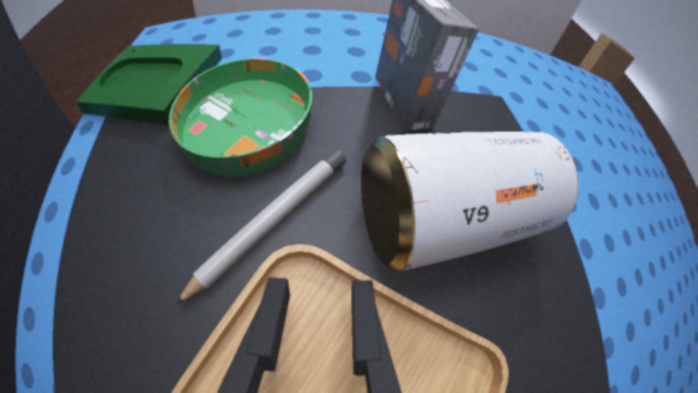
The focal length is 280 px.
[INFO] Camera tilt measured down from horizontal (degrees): 60
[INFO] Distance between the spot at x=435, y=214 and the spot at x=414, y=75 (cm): 11
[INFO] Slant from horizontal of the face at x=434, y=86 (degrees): 90
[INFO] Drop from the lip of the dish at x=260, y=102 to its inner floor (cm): 2
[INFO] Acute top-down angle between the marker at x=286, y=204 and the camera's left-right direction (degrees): 50
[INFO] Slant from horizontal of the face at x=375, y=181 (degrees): 90
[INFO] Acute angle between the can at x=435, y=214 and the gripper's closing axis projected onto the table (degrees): 12
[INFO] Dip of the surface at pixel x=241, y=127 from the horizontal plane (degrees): 0
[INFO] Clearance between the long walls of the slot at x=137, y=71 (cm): 5
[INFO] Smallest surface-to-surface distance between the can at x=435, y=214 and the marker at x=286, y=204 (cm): 2
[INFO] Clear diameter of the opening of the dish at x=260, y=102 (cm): 10
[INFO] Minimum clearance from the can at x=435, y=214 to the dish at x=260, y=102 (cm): 5
